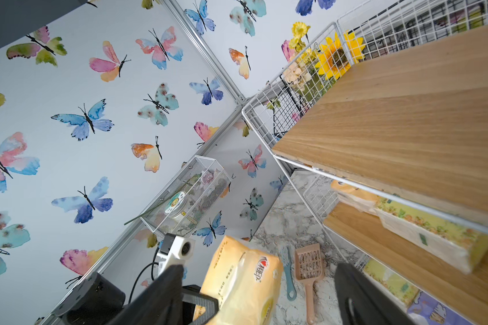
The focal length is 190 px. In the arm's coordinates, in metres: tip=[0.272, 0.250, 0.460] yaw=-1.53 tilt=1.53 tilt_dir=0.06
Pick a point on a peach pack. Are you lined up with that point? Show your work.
Peach pack: at (243, 294)
Spot straight below the gripper: (297, 315)
Gap right in the picture ≈ -0.107 m
Gap up in the picture ≈ 0.082 m
Picture right, in the arm's axes = (cos(yaw), sin(yaw)) = (cos(-1.53), sin(-1.53)) = (0.041, -0.999)
Picture up, in the arm's axes = (-sin(yaw), cos(yaw)) = (0.999, 0.041)
Move = gap right · picture right + gap up · picture up = -0.107 · (0.041, -0.999) + 0.082 · (0.999, 0.041) = (0.078, 0.110) m
New position = tip + move = (0.272, 0.250) + (0.078, 0.110) = (0.350, 0.360) m
Length of the move = √(0.078² + 0.110²) = 0.135 m
Lined up (within 0.02 m)? 0.135 ≥ 0.02, so no
